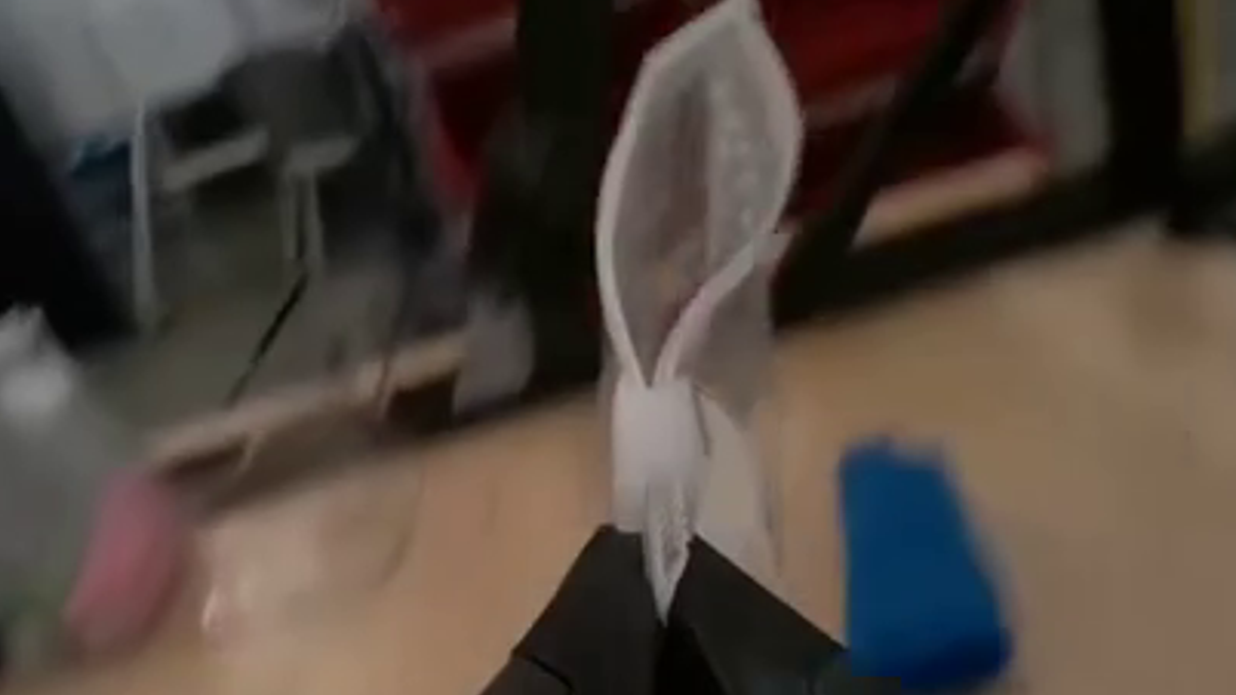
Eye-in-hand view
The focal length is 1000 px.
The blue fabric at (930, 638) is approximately 44 millimeters in width.
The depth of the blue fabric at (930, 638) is 305 millimeters.
